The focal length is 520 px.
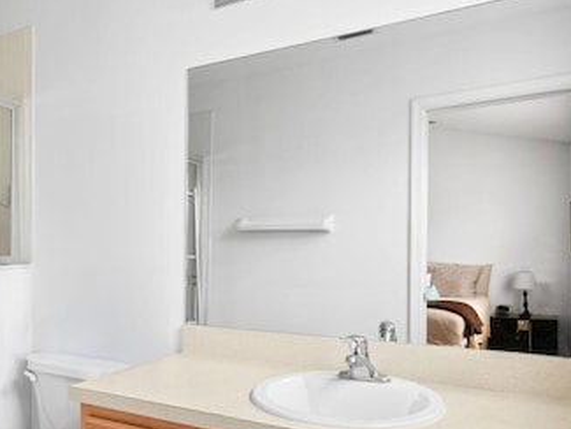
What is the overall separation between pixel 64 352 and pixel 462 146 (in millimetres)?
1766

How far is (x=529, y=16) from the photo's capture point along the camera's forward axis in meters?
1.52

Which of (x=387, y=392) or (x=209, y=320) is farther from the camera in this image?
(x=209, y=320)

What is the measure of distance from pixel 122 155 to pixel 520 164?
143 centimetres

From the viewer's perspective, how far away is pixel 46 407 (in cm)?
200

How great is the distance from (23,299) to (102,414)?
1.10 m

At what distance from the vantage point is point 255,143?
6.05 feet

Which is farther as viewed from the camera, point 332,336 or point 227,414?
point 332,336

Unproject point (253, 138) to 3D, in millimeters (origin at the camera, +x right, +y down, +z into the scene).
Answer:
(-119, -265, 1848)

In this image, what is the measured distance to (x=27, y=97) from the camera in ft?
7.65

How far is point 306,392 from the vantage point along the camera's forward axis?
148 centimetres

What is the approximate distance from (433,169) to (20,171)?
5.95 ft

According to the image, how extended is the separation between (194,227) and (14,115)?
1133mm

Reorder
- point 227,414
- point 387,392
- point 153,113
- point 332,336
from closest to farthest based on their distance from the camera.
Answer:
point 227,414
point 387,392
point 332,336
point 153,113

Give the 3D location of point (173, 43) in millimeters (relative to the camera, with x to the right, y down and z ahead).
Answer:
(-437, -649, 1997)

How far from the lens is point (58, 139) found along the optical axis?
2234 mm

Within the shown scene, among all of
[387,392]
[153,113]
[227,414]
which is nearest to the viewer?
[227,414]

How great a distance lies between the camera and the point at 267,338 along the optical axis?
1.75m

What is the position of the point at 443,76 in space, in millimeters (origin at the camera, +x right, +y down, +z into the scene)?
(455, -398, 1603)

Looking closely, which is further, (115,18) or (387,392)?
(115,18)

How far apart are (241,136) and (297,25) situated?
408 mm

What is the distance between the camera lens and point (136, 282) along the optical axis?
6.56 ft

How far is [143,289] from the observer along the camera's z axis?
6.51ft
